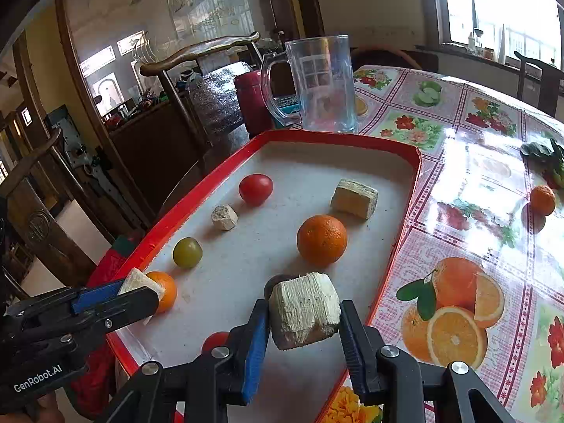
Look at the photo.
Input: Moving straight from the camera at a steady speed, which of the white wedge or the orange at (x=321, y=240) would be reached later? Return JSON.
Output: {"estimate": "the orange"}
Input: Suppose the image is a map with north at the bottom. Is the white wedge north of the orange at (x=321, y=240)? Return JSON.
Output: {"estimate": "yes"}
